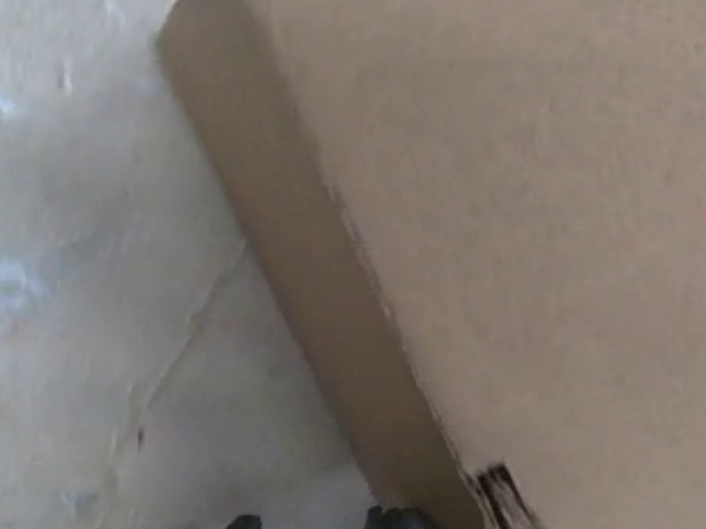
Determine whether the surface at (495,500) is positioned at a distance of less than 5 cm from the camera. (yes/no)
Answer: no
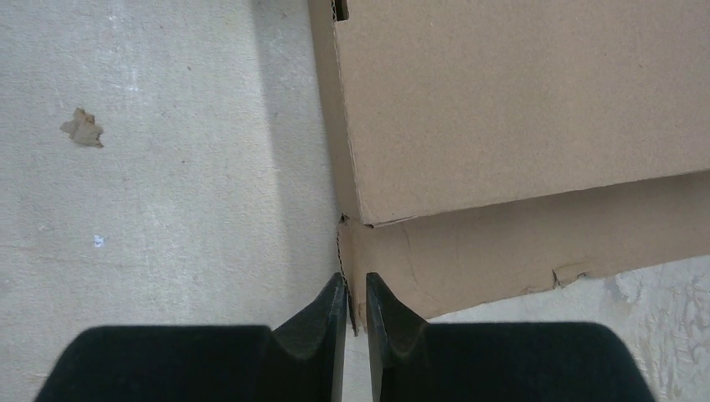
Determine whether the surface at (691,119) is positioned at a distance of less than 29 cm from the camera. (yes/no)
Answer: yes
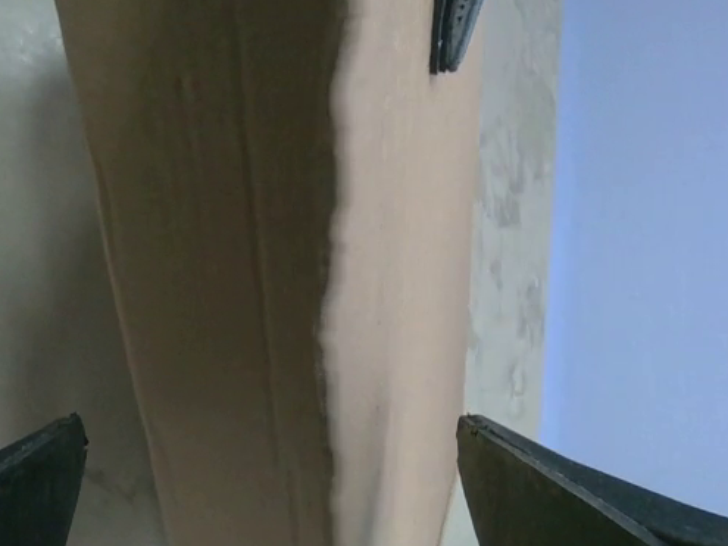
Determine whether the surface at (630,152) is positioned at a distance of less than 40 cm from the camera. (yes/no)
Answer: no
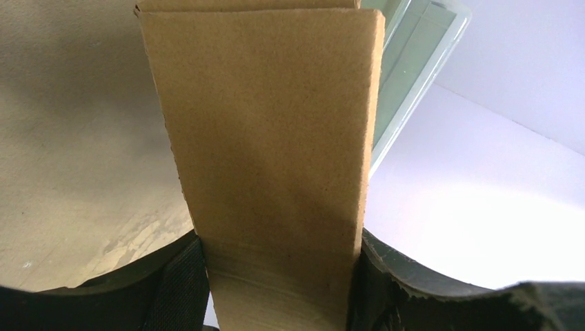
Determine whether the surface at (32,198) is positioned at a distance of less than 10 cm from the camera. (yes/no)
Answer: no
